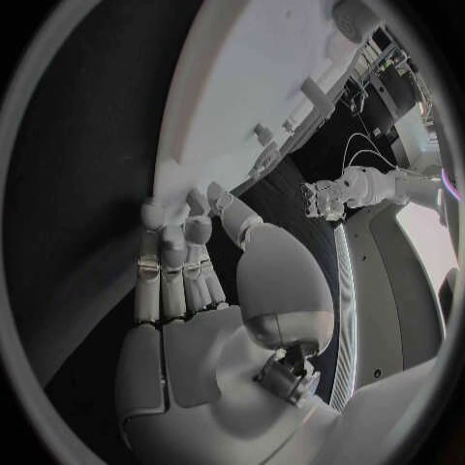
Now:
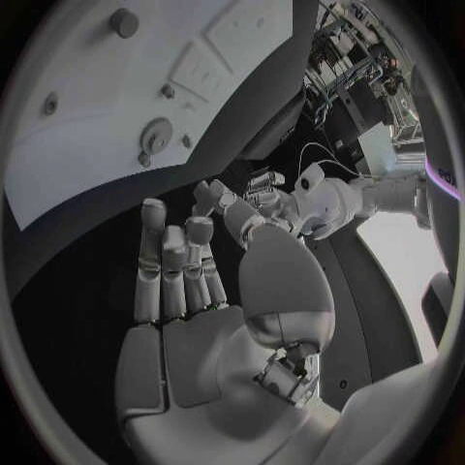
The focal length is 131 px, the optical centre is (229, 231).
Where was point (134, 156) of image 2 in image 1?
[248, 169]
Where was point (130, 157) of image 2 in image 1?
[246, 170]
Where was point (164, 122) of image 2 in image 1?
[274, 144]
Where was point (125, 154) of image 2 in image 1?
[246, 169]
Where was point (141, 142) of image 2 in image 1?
[258, 160]
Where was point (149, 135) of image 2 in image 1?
[265, 154]
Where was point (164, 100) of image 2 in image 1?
[280, 129]
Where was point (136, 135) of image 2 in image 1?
[258, 154]
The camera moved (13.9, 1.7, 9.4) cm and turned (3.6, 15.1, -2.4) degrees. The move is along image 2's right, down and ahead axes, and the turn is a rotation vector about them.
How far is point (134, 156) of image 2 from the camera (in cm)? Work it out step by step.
Match in image 1: (248, 169)
Lens distortion: too large to triangulate
Estimated depth ≈ 17.6 cm
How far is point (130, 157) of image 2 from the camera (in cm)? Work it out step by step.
Match in image 1: (246, 170)
Lens distortion: too large to triangulate
Estimated depth ≈ 17.0 cm
